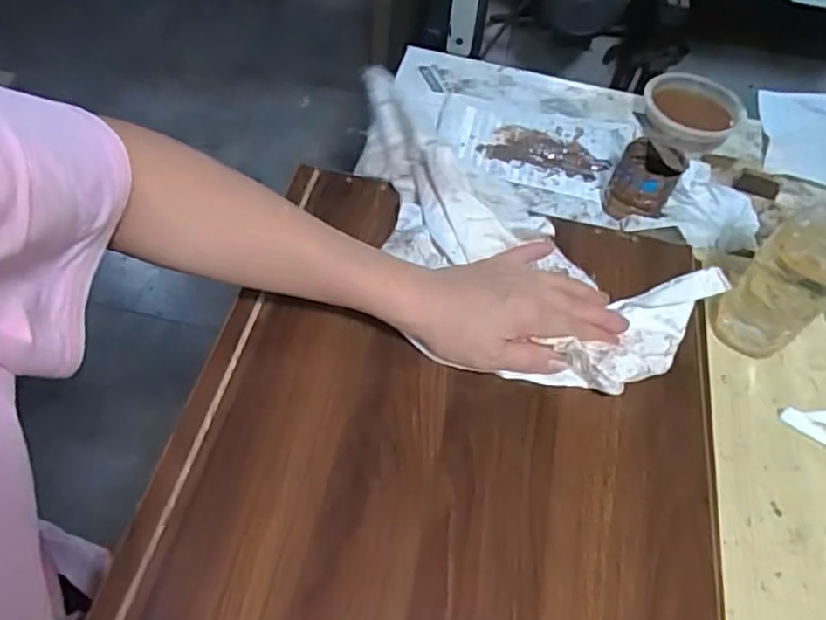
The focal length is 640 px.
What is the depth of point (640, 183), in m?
0.689
